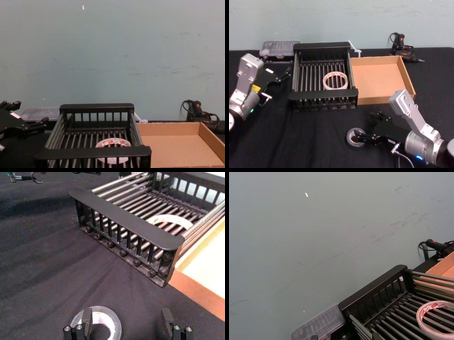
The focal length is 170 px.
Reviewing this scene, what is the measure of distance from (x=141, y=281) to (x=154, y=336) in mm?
87

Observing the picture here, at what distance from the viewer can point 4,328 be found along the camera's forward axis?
0.713 feet

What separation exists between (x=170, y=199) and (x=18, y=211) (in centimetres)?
37.7

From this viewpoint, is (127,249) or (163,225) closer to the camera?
(127,249)

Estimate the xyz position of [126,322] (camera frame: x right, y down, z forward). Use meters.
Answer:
(0.018, 0.087, 0.217)

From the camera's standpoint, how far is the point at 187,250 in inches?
10.10

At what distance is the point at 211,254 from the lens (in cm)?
29.9

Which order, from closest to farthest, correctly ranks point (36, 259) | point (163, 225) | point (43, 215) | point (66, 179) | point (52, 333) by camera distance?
1. point (52, 333)
2. point (36, 259)
3. point (163, 225)
4. point (43, 215)
5. point (66, 179)

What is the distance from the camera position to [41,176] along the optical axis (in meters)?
0.598

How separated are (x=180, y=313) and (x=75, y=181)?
0.510 metres

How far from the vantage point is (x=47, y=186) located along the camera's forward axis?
0.533 meters

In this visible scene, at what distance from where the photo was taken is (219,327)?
0.677 feet

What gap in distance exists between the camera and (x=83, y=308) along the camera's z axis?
0.766ft

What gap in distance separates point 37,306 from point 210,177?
0.392m

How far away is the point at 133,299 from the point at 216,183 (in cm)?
28.0

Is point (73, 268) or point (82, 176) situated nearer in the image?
point (73, 268)

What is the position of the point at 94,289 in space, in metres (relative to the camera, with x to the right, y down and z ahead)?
(-0.027, 0.051, 0.255)

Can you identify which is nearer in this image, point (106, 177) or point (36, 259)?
point (36, 259)

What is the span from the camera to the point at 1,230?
372 mm

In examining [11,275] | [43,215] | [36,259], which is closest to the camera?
[11,275]

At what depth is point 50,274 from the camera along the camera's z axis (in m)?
0.280

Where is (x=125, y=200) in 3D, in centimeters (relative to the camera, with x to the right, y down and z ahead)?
(3.0, -13.0, 40.4)

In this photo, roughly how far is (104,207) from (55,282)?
13.9 cm
